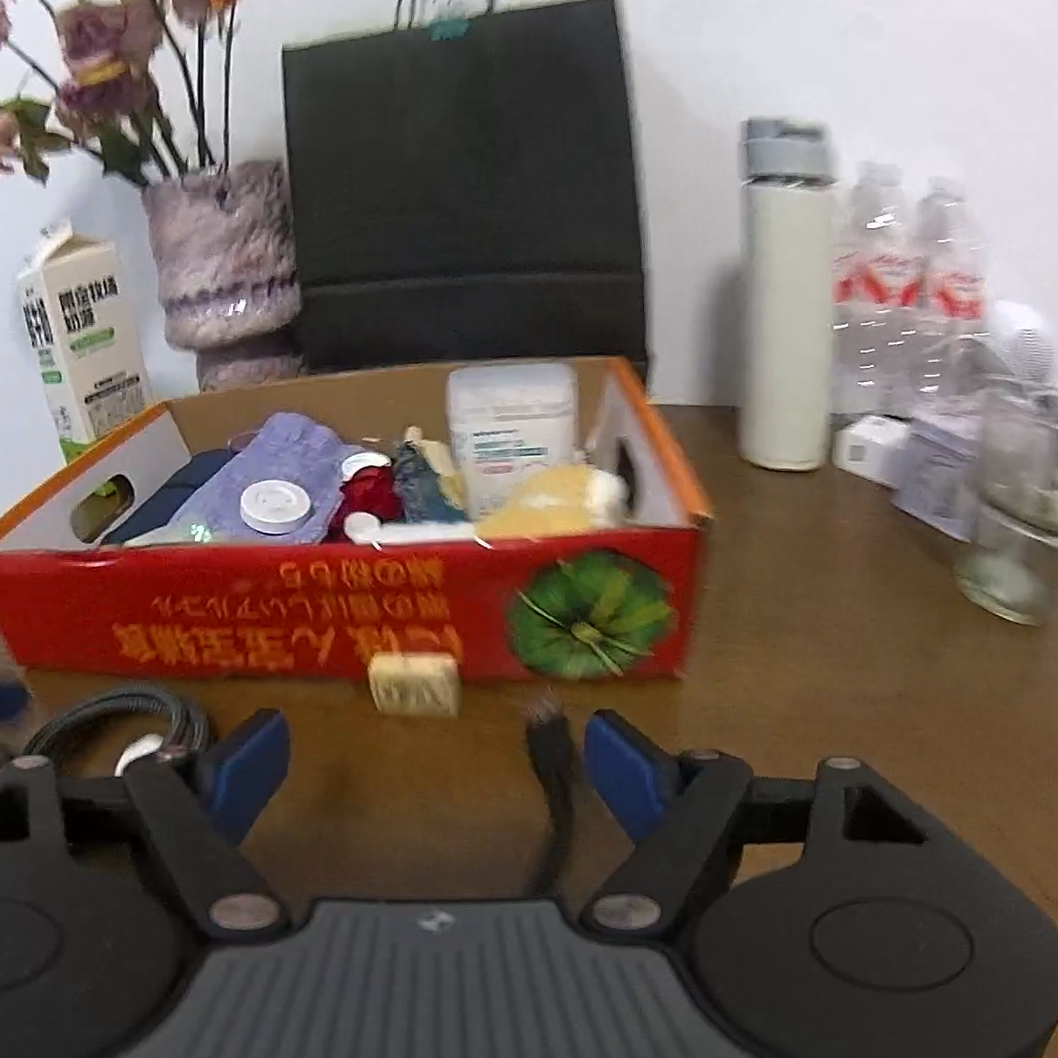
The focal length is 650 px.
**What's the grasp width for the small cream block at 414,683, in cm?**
3

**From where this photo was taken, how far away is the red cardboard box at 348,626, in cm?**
24

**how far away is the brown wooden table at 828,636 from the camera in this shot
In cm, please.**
25

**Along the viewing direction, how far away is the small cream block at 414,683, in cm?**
23

